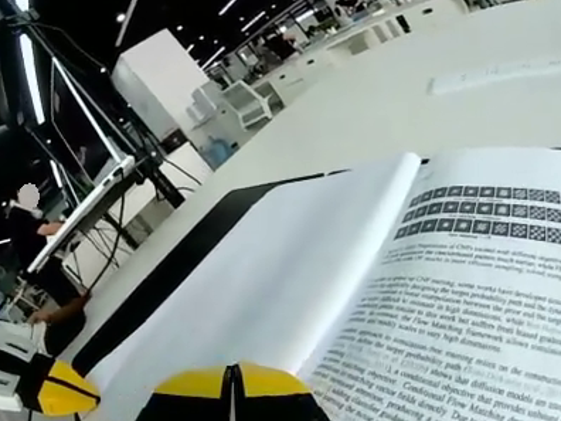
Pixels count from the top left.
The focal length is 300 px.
the point at <248, 162> compared to the point at <210, 243>, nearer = The point at <210, 243>
more distant of the point at <191, 305> / the point at <115, 40> = The point at <115, 40>
camera depth of the point at <296, 192> = 281 mm
range to the point at <445, 125> = 223 mm
distance between the point at <191, 305> and the point at <296, 192> = 139 mm
